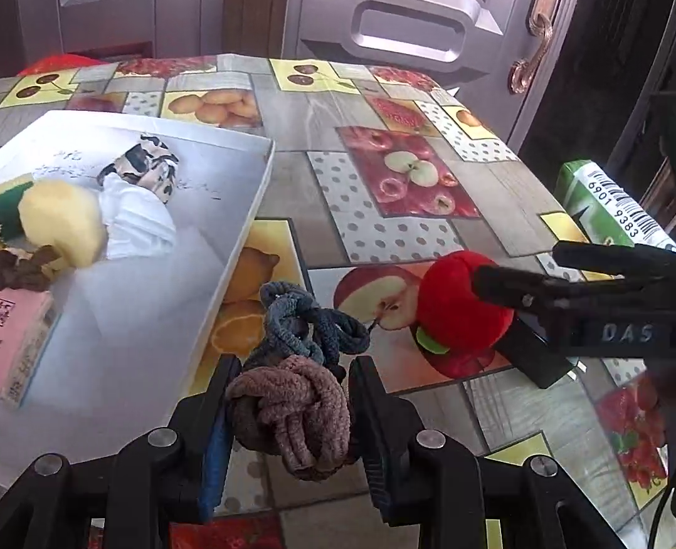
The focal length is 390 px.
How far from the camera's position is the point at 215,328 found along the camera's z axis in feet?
0.739

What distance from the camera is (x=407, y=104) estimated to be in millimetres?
523

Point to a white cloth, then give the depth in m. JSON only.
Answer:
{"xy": [135, 215], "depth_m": 0.202}

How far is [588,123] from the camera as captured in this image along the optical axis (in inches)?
58.30

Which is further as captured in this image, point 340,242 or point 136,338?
point 340,242

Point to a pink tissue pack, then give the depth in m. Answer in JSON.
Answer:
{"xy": [3, 348], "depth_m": 0.146}

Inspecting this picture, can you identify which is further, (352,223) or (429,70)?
(429,70)

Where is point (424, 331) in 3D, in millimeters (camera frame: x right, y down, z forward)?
(58, 38, 251)

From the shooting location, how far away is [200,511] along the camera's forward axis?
2.43 inches

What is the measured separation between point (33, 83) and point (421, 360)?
61.9 cm

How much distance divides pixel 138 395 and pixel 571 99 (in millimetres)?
2160

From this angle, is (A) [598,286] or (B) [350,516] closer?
(A) [598,286]

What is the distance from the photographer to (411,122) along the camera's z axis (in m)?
0.487

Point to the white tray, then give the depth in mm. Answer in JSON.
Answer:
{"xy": [148, 366], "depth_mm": 192}

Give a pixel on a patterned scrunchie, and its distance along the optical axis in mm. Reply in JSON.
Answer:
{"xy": [145, 165], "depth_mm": 259}

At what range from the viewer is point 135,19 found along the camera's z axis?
1.959ft

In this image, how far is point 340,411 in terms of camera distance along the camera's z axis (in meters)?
0.092

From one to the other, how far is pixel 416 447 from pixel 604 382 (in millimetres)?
290

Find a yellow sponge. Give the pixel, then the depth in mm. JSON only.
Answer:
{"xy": [64, 222], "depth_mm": 190}

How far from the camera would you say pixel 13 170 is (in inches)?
9.98

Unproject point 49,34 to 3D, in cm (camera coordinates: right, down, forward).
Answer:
(-61.1, -53.6, 54.3)

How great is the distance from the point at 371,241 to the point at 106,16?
76.6 centimetres
